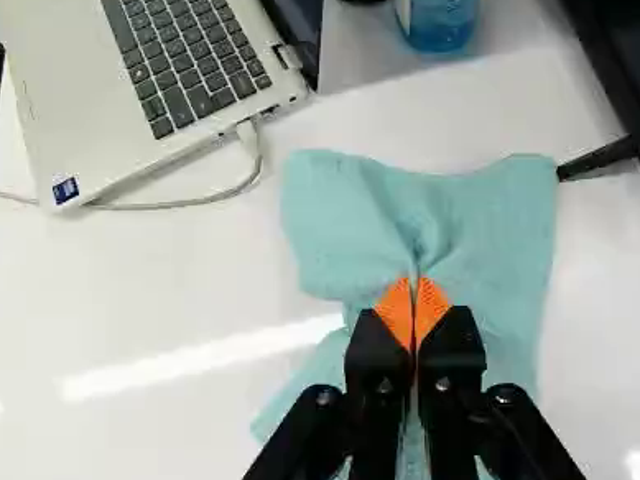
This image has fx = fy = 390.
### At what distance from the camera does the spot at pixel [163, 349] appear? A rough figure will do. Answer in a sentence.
In camera coordinates, the spot at pixel [163, 349] has a depth of 30cm.

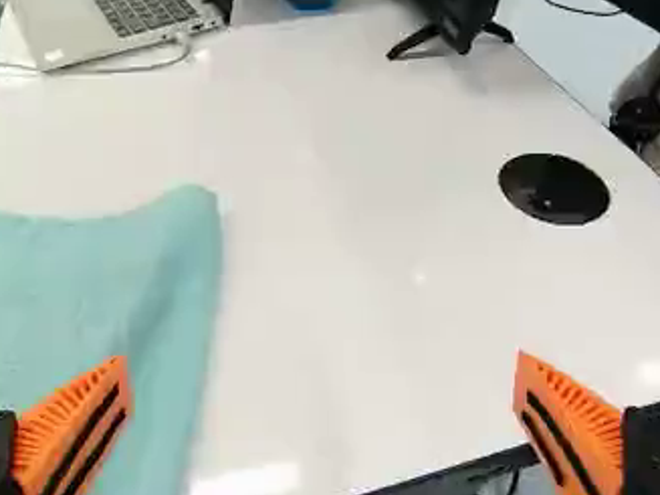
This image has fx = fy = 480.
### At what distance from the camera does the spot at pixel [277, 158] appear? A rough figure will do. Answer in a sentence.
In camera coordinates, the spot at pixel [277, 158] has a depth of 43cm.

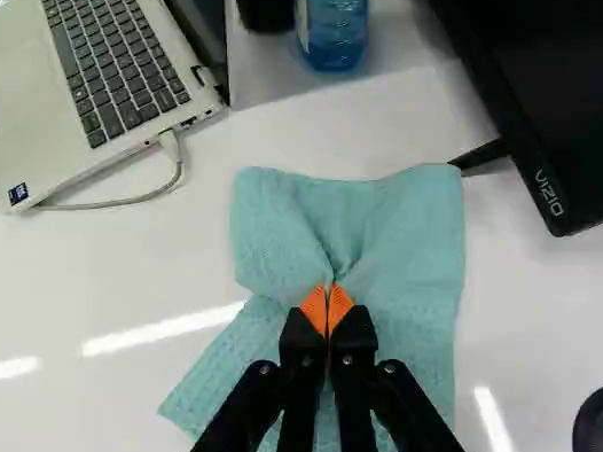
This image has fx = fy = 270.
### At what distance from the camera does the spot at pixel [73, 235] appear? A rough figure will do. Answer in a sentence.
In camera coordinates, the spot at pixel [73, 235] has a depth of 25cm.

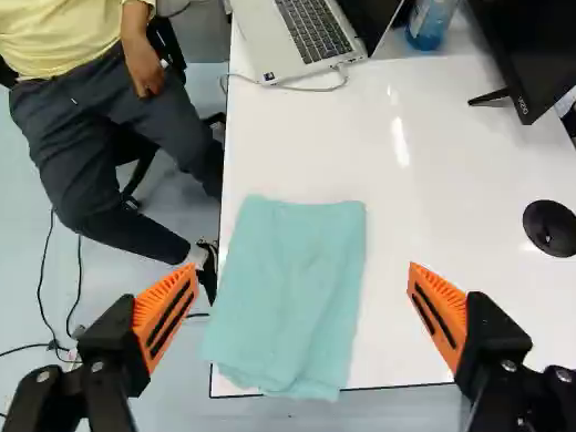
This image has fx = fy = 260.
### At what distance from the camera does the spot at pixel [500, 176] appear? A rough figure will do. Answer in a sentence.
In camera coordinates, the spot at pixel [500, 176] has a depth of 41cm.

